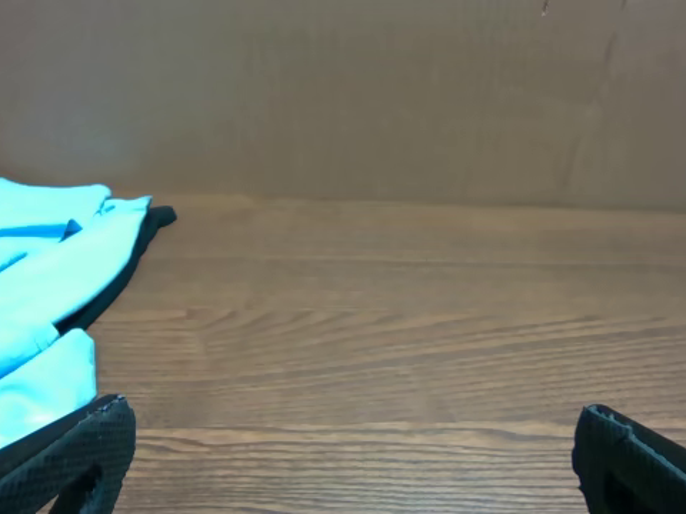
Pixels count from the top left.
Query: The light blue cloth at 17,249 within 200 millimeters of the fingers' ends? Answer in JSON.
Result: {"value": false}
